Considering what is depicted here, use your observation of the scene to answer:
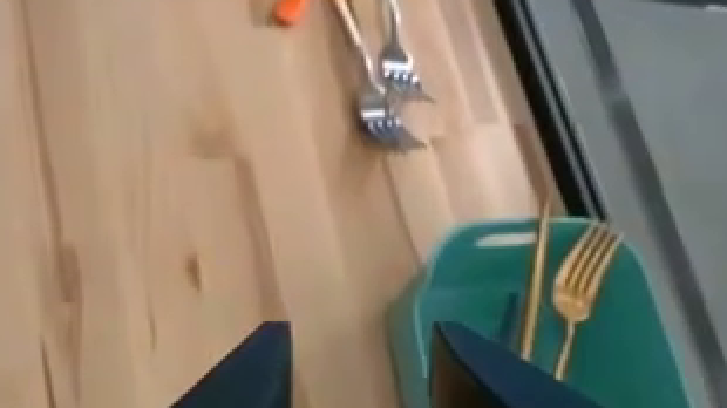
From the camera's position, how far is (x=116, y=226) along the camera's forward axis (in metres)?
0.410

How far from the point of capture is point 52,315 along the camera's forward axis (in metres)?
0.376

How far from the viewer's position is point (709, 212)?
6.438 feet

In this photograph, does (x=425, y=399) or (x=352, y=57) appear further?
(x=352, y=57)

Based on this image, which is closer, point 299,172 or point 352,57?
point 299,172

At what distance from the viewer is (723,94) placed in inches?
86.00

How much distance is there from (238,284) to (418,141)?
0.544 ft

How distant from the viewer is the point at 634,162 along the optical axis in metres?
1.913

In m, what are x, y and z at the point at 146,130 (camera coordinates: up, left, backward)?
(0.043, 0.127, -0.441)

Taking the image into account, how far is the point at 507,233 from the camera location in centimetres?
43.4

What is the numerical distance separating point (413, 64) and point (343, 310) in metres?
0.198

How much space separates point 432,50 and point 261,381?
0.507 m

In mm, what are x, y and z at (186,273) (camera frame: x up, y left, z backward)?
(-38, 98, -417)

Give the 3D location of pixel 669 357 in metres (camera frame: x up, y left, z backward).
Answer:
(-0.086, -0.169, -0.437)

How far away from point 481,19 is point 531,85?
0.065m

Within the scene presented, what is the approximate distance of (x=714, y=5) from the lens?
234.2 cm

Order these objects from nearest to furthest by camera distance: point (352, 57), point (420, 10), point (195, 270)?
1. point (195, 270)
2. point (352, 57)
3. point (420, 10)

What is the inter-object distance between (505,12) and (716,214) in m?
1.570

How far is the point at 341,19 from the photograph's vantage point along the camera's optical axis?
21.33 inches

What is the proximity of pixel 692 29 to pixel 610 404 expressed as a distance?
2.036 m

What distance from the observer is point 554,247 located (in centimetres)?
45.2

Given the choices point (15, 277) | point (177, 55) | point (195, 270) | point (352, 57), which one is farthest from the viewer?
point (352, 57)
